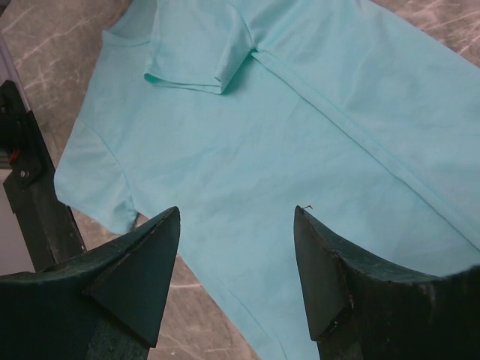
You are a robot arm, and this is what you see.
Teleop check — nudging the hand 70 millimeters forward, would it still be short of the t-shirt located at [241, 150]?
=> Yes.
